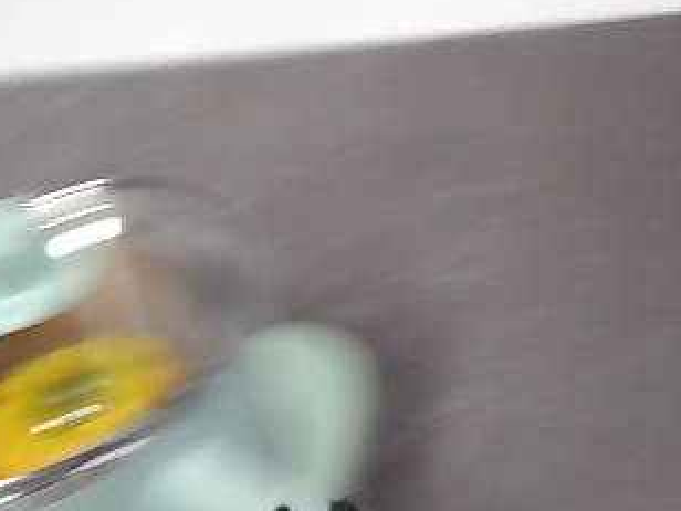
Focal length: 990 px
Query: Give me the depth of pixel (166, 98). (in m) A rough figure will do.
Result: 0.77 m.
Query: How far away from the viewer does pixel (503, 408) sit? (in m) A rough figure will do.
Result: 0.46 m.
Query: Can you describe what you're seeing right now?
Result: I see a blurry view of a grey surface with a shiny, see-through item at the left that has pale mint-green parts and something yellow showing in it.
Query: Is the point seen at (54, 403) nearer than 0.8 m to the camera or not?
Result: Yes.
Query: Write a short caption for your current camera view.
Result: A motion-blurred glimpse of a clear and mint-green object on a grey surface.
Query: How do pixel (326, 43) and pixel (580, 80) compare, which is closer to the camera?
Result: Pixel (580, 80).
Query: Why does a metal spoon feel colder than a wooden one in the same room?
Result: Metal conducts heat away from your hand faster than wood does.
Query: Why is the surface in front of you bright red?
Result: It isn't red; it's grey.
